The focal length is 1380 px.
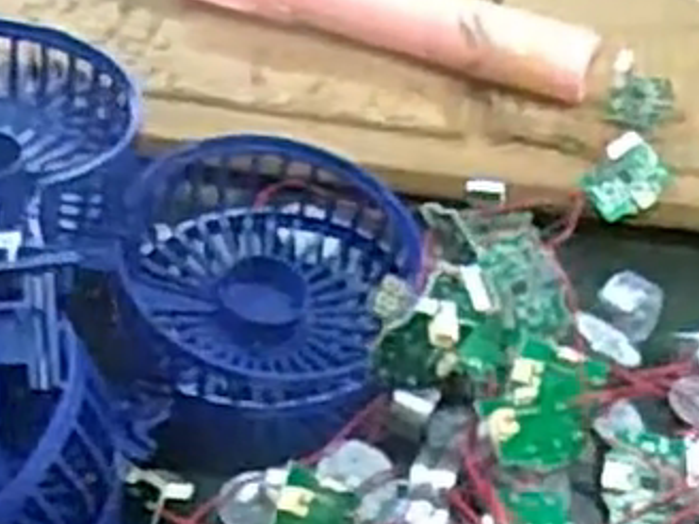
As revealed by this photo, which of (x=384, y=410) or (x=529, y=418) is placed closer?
(x=529, y=418)

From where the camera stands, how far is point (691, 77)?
0.54 m

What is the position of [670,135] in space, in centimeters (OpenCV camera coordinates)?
(11.9, -4.7, 50.9)

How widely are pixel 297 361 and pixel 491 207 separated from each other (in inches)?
4.42

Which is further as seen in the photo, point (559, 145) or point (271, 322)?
point (559, 145)

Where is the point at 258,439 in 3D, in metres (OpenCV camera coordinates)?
(-0.025, 0.050, 0.388)

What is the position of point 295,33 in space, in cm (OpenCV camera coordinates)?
(-2.1, -8.9, 54.5)

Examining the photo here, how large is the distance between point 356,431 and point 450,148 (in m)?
0.15

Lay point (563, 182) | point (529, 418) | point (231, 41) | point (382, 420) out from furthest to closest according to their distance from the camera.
1. point (231, 41)
2. point (563, 182)
3. point (382, 420)
4. point (529, 418)

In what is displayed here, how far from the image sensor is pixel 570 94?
51.2 centimetres

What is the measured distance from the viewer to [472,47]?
1.674ft

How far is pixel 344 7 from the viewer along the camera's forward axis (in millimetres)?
530

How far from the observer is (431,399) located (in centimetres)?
40.5

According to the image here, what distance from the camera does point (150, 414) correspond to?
399 millimetres

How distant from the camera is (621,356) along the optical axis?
0.40m

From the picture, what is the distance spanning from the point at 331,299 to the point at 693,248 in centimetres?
15.1

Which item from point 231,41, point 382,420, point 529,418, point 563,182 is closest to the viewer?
point 529,418

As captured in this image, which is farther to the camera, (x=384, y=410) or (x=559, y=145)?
(x=559, y=145)

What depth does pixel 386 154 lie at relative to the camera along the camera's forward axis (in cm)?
50.1

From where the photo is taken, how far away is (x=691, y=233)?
0.50 metres

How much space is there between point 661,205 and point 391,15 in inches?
4.84

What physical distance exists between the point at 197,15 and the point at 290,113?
0.07 meters

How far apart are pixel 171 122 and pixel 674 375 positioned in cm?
20.4
